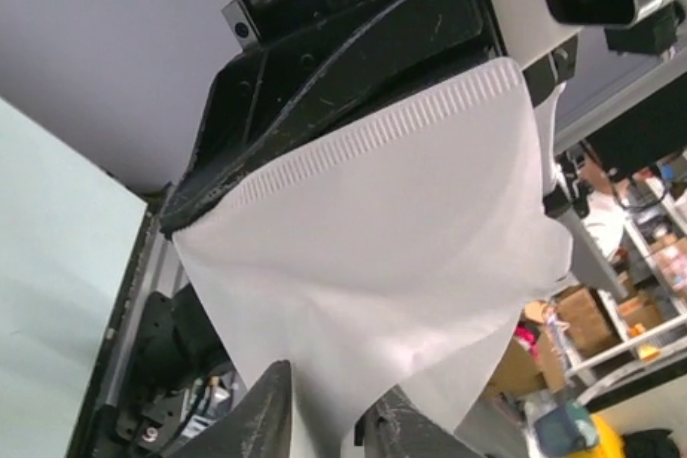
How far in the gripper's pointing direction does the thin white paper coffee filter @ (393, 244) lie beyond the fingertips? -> 25 mm
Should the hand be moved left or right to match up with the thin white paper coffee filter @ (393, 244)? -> Right
